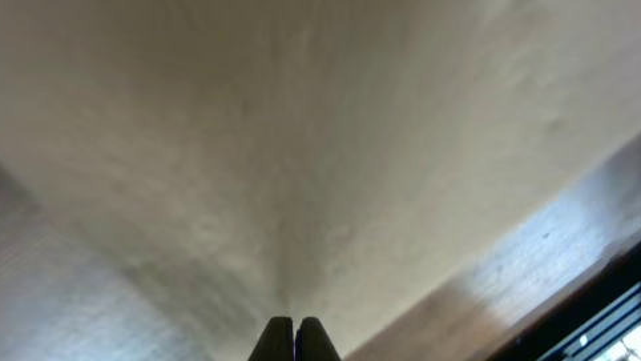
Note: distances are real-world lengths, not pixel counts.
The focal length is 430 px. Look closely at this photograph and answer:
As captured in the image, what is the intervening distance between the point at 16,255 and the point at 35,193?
3.2 centimetres

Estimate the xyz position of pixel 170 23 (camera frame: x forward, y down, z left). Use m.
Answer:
(0.169, -0.062, 0.059)

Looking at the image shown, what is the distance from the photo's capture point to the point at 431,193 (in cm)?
25.6

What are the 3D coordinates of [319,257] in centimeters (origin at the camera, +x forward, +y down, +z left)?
(24.5, 4.4, 0.1)

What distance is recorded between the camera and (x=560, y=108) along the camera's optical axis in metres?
0.265

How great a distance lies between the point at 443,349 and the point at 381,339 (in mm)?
63

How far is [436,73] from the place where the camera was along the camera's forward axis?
0.224 m

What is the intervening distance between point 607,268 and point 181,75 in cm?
36.0

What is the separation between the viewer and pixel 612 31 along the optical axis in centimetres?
25.5

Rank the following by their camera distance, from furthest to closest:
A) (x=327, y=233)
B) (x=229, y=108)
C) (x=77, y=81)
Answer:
(x=327, y=233) → (x=229, y=108) → (x=77, y=81)

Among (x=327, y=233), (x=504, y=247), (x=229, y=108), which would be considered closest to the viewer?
(x=229, y=108)

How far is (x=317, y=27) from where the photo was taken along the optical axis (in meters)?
0.190

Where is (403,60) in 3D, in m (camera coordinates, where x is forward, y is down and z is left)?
(0.214, -0.059, -0.041)

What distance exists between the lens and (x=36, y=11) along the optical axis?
153mm

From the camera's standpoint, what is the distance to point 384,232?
0.255 meters

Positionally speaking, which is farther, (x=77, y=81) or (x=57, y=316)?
(x=57, y=316)

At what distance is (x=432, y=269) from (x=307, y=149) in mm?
130

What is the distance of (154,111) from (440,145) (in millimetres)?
151

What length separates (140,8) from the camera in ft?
0.538

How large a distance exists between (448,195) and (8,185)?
0.224m

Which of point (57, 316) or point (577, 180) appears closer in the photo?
point (57, 316)

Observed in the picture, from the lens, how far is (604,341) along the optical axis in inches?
14.52

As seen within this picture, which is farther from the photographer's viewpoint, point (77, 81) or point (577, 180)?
point (577, 180)
